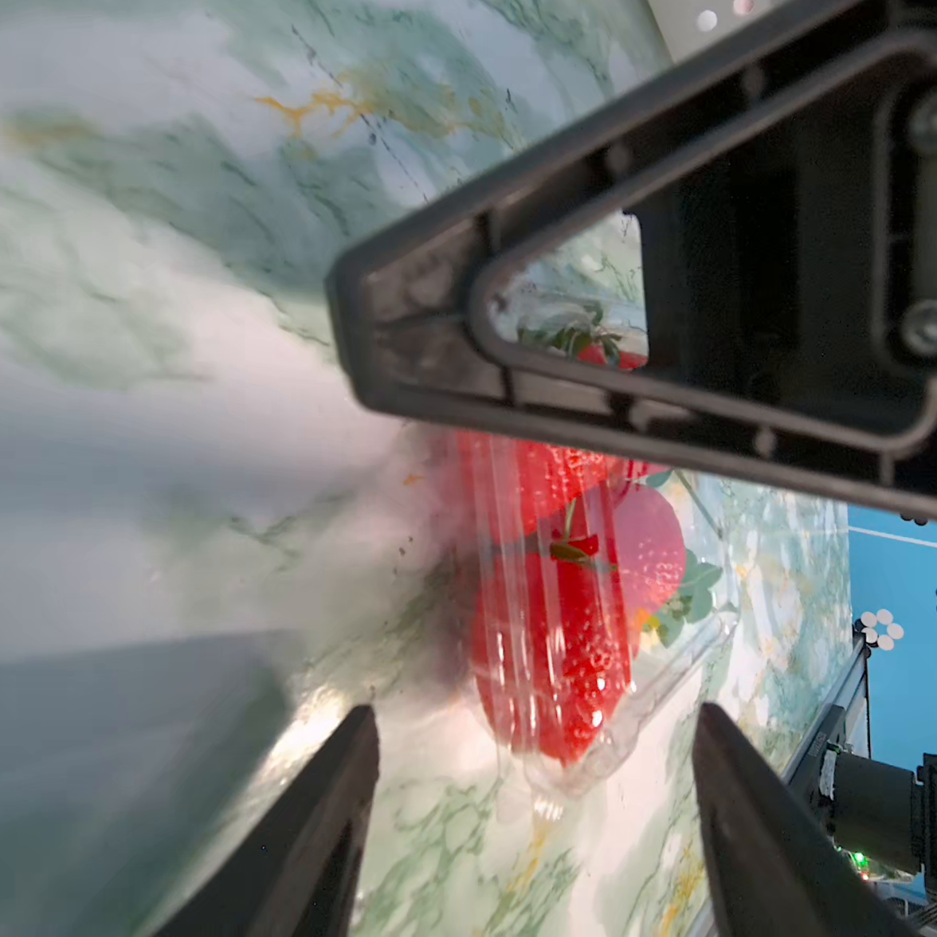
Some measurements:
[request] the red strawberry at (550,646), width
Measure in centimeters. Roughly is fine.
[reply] around 4 centimeters
